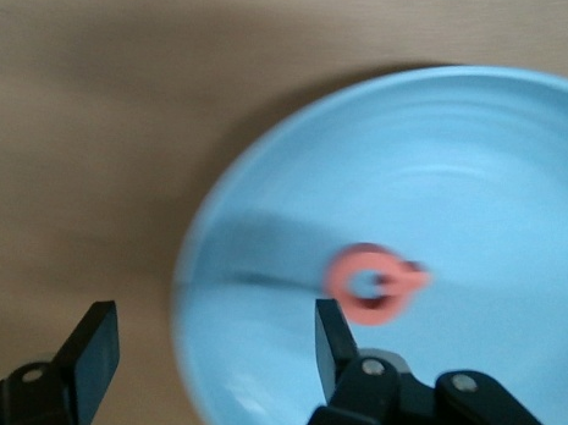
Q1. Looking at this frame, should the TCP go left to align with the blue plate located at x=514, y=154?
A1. No.

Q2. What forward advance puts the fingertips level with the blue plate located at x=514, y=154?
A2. ~1.3 centimeters.

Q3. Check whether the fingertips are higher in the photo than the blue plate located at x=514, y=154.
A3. No.

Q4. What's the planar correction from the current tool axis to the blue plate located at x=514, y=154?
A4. 10.9 centimeters to the right; 5.5 centimeters up.

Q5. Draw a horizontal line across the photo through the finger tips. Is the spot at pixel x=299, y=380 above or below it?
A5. Below.

